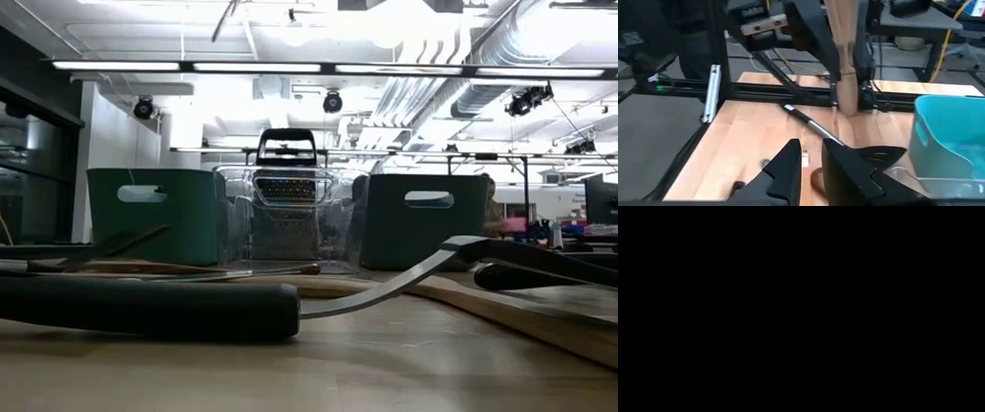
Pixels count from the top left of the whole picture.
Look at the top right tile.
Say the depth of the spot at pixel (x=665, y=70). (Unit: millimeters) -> 741 mm
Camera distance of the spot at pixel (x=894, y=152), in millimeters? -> 492 mm
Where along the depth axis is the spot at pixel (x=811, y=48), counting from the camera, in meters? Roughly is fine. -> 0.22 m
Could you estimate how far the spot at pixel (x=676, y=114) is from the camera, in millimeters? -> 2062 mm
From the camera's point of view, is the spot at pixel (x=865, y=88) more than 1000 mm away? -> no
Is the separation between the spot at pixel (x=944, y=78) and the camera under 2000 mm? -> no
